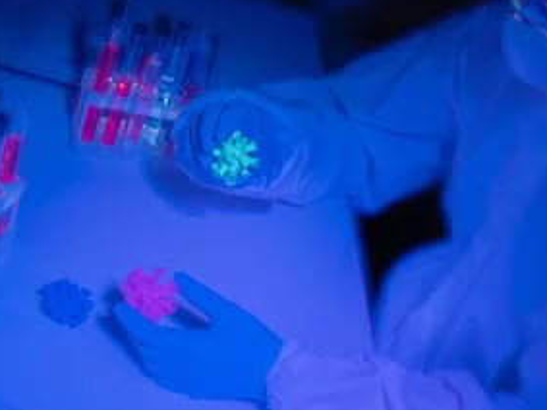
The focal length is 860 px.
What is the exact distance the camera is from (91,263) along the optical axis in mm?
1153

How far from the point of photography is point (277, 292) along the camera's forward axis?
122 cm

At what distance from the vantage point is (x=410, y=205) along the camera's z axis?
1.95 m

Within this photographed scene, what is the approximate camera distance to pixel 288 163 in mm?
1351

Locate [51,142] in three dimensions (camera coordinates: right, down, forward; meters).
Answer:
(-0.35, -0.10, 1.36)

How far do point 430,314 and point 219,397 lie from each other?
1.38ft

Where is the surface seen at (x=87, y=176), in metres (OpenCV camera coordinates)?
(-0.28, -0.04, 1.31)

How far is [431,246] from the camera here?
4.91 ft

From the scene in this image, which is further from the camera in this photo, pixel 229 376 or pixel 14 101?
pixel 14 101

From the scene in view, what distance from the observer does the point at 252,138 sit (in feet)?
4.44

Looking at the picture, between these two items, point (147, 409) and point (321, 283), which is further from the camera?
point (321, 283)

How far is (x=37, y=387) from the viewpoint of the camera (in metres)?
0.98

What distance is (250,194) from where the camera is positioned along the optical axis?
4.43ft

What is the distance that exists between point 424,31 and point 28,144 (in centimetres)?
72

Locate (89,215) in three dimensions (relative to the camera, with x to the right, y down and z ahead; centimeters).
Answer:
(-26, 1, 124)

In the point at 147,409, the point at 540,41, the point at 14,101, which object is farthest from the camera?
the point at 14,101

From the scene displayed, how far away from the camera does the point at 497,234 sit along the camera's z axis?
1.28 m

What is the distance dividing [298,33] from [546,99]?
74 centimetres

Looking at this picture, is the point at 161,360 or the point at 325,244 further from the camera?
the point at 325,244

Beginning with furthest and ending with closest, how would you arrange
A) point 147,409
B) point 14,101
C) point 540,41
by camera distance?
point 14,101, point 540,41, point 147,409

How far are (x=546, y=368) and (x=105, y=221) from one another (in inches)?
24.5

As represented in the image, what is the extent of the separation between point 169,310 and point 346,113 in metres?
0.55

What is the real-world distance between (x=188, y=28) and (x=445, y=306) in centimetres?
72
